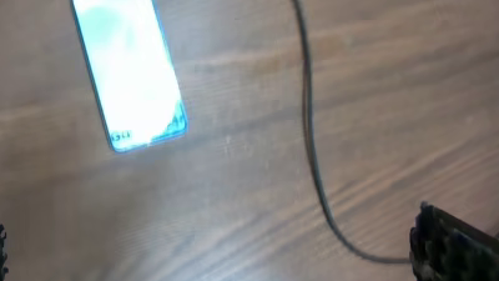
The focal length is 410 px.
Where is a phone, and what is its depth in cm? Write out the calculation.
Location: (132, 73)
Edge pixels: (90, 72), (167, 50)
Size in pixels = √((167 − 90)² + (72 − 50)²) = 80 px
Real size ≈ 7.4 cm
Depth = focal length × real size / size in pixels = 410 × 7.4 / 80 = 37.9 cm
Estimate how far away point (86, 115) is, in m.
0.38
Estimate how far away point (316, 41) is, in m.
0.43
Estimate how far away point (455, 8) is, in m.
0.47
